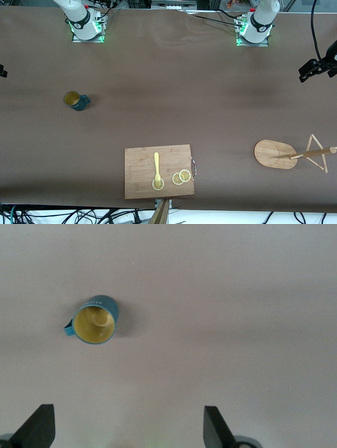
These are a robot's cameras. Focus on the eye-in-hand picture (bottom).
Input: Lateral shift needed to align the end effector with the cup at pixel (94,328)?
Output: Left by 105 millimeters.
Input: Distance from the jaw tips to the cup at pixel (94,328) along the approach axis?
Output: 407 millimeters.
